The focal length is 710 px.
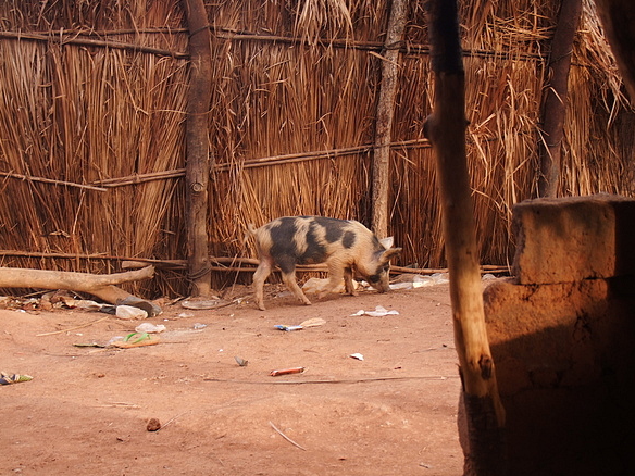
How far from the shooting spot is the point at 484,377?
229 cm

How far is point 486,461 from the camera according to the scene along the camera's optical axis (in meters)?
2.38

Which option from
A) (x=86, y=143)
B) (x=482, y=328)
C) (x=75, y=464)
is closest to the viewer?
(x=482, y=328)

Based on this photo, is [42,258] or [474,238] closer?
[474,238]

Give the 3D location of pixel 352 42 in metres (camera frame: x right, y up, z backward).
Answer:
(0.42, 2.33, -8.52)

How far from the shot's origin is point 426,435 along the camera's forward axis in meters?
3.59

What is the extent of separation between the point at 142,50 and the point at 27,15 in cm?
130

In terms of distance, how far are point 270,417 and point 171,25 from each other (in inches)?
233

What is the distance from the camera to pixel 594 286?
8.50 feet

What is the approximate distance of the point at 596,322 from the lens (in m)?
2.58

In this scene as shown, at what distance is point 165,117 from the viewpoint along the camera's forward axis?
8368 millimetres

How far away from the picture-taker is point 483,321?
2.29 m

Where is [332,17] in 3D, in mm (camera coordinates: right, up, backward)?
(172, 2576, -8335)

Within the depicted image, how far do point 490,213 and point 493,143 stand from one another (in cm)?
89

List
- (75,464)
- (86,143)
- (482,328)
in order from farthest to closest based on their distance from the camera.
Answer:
1. (86,143)
2. (75,464)
3. (482,328)

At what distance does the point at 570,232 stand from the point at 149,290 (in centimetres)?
681

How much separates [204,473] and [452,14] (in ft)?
7.14

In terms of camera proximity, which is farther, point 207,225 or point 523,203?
point 207,225

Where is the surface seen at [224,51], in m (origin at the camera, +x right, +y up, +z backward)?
(-1.09, 2.20, -8.40)

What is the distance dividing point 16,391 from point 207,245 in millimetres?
4246

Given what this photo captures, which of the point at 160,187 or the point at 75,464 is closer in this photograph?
the point at 75,464

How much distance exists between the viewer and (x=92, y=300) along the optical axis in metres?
8.24

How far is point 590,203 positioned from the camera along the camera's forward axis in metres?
2.56
